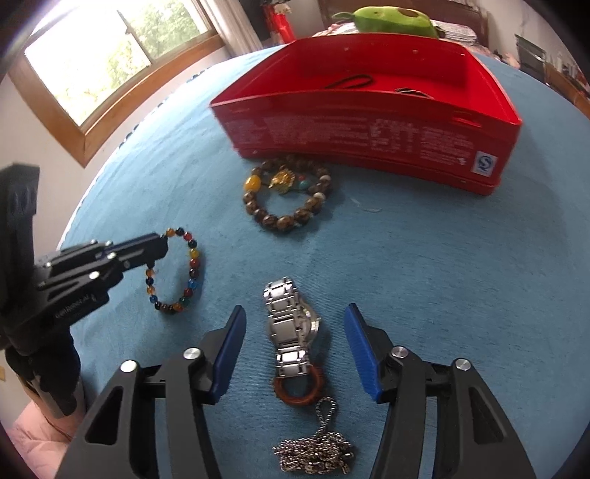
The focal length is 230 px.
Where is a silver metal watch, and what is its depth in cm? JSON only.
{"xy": [294, 323], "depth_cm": 11.8}
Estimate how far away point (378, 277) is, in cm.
12.8
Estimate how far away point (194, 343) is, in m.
0.144
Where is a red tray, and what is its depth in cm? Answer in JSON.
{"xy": [455, 135], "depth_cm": 10.0}
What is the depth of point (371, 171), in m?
0.162
